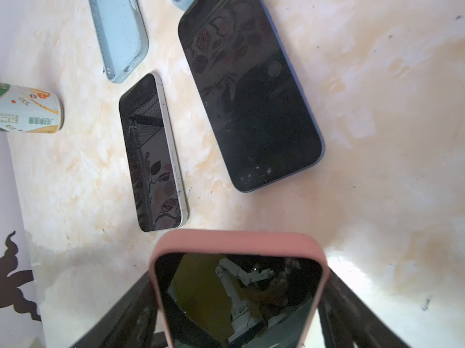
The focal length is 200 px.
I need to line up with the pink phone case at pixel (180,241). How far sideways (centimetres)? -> left 2.4 cm
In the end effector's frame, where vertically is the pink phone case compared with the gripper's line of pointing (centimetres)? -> up 2.8 cm
